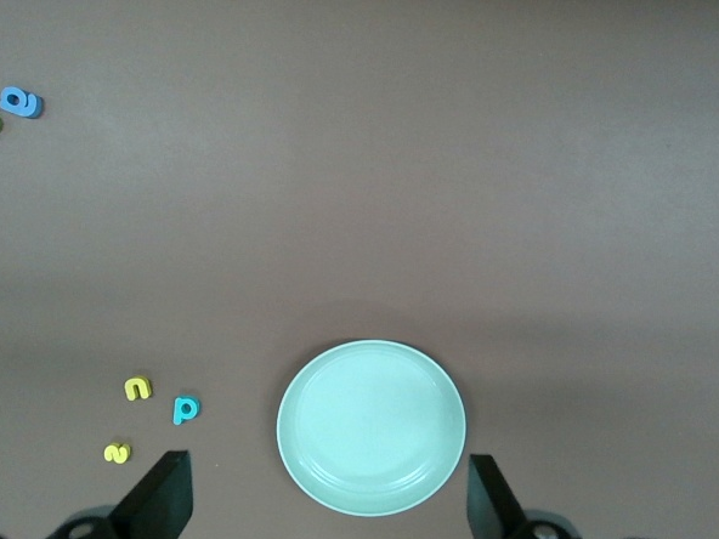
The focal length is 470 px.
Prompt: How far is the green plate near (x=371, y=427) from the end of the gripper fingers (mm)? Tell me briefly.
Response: Something like 361 mm.

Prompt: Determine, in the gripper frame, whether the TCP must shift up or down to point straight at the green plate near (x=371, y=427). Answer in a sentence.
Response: Go down.

